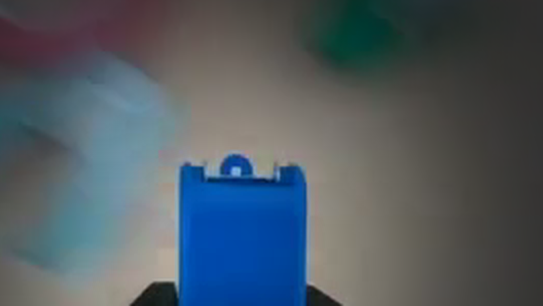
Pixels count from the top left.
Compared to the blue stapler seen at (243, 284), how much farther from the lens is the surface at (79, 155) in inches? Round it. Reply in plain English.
Relative to the camera, the surface at (79, 155) is deeper than the blue stapler seen at (243, 284) by 3 inches.
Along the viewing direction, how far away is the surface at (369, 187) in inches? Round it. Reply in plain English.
The estimated depth of the surface at (369, 187) from the camera is 7 inches.
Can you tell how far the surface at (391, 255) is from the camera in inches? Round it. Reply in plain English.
From the viewpoint of this photo, the surface at (391, 255) is 7 inches away.
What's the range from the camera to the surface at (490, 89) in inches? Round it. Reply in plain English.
In this image, the depth of the surface at (490, 89) is roughly 8 inches.
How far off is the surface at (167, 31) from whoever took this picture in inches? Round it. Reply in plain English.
The camera depth at the surface at (167, 31) is 7 inches.
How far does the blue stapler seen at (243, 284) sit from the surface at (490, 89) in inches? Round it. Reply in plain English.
The real-world distance between the surface at (490, 89) and the blue stapler seen at (243, 284) is approximately 5 inches.
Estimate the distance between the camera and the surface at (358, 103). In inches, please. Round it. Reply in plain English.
As far as I can tell, the surface at (358, 103) is 7 inches from the camera.
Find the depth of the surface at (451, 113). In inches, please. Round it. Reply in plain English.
The distance from the camera to the surface at (451, 113) is 7 inches.
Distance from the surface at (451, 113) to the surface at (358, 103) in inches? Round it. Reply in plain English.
The straight-line distance between the surface at (358, 103) and the surface at (451, 113) is 1 inch.
